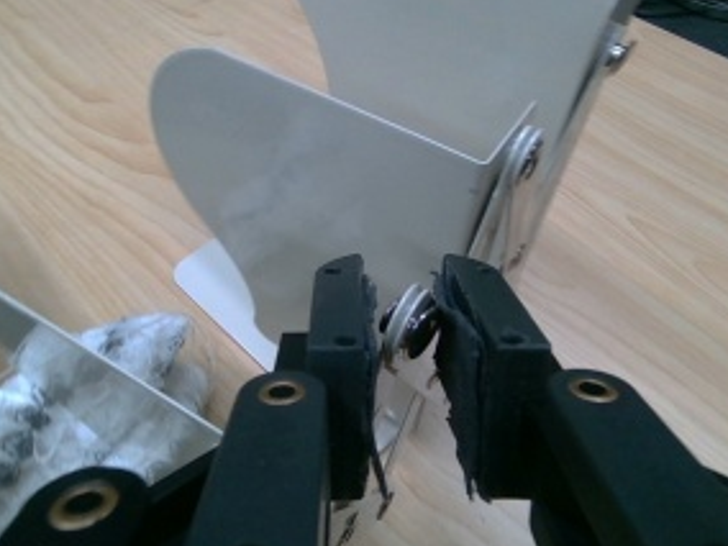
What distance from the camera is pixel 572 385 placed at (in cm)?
7.1

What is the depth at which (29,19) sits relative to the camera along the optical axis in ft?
1.31

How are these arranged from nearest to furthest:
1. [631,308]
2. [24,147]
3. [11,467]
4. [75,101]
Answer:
[11,467]
[631,308]
[24,147]
[75,101]

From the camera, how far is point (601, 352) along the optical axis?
0.25 metres

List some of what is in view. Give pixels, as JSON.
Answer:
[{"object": "curved panel", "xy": [326, 196]}, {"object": "small round knob", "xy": [403, 316]}]

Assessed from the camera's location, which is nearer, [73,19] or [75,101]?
[75,101]

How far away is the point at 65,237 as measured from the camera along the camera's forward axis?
0.28 metres

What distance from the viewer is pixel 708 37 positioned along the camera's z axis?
4.860 feet

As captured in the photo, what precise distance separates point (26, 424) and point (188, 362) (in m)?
0.08

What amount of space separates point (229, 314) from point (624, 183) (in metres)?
0.23

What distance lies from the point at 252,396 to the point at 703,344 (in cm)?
25.1

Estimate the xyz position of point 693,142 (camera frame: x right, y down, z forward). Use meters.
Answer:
(0.197, -0.078, 0.334)

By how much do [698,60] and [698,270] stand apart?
0.621 feet

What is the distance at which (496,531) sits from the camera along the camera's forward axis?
208 mm

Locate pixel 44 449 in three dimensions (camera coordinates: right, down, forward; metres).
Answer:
(-0.101, 0.056, 0.174)

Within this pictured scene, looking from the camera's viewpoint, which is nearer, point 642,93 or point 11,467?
point 11,467

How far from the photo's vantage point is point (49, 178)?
306 millimetres

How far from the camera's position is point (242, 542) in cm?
4.9
